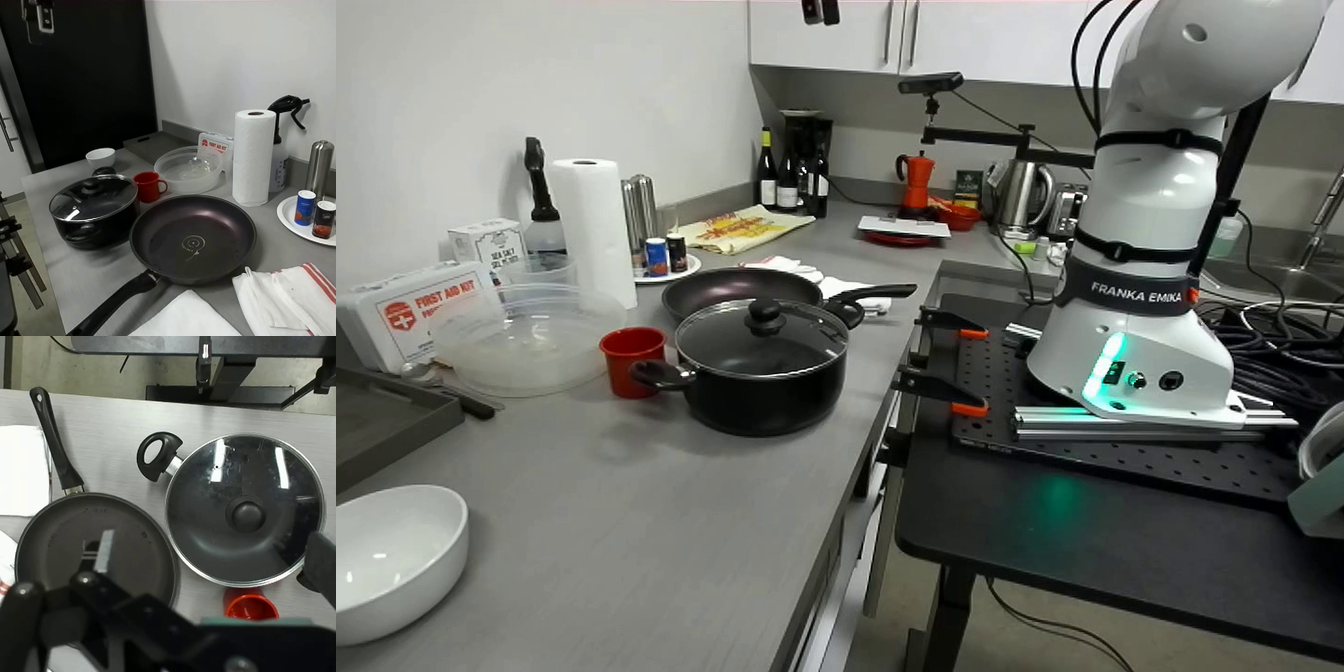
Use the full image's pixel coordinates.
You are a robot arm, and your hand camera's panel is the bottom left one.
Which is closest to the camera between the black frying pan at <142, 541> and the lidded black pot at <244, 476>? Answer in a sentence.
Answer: Comparing the black frying pan at <142, 541> with the lidded black pot at <244, 476>, the nearer to the camera is the lidded black pot.
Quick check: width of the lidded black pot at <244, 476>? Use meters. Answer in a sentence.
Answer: Edge to edge, the lidded black pot at <244, 476> spans 0.247 meters.
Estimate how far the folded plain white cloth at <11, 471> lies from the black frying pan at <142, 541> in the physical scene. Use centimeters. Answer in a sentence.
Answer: The distance separating the black frying pan at <142, 541> and the folded plain white cloth at <11, 471> is roughly 29.7 centimeters.
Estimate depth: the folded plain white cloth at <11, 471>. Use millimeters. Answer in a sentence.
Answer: The folded plain white cloth at <11, 471> has a depth from the camera of 691 millimeters.
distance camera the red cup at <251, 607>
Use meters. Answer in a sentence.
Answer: Seen from the camera, the red cup at <251, 607> lies at a depth of 0.635 meters.
